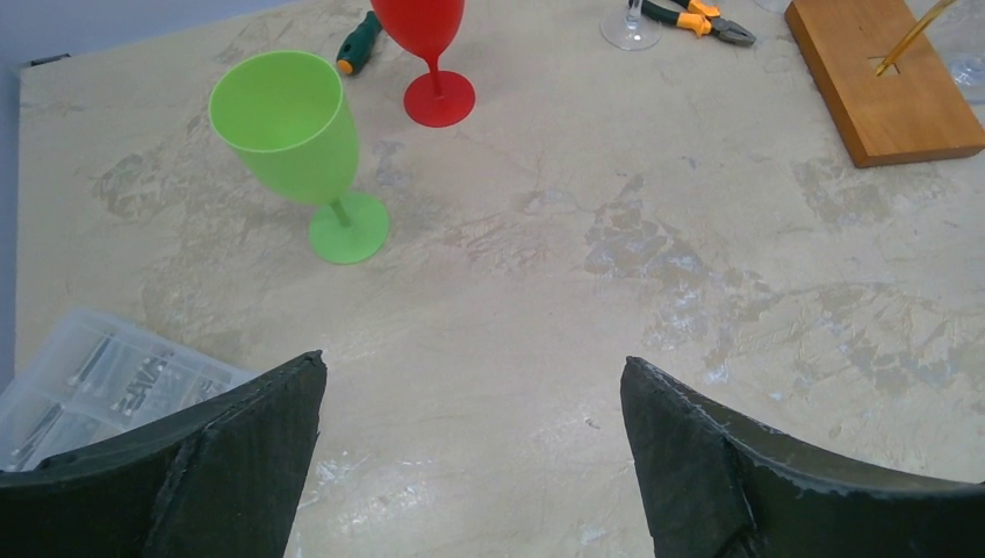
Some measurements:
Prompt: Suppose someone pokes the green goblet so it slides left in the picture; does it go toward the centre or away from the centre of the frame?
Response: Away from the centre.

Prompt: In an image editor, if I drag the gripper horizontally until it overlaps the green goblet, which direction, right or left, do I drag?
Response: Left.

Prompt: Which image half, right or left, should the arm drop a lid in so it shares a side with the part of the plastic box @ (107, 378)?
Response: Left.

